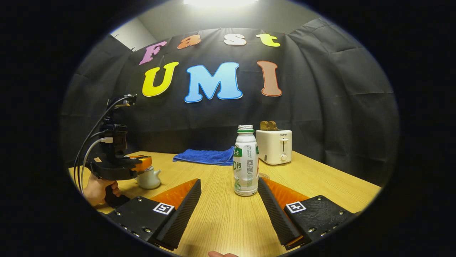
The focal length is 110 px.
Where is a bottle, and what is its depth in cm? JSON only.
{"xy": [246, 154], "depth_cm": 24.3}
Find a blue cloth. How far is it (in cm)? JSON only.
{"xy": [208, 157], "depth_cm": 53.4}
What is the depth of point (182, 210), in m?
0.07
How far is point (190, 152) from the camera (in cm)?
63.2
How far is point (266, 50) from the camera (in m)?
0.65
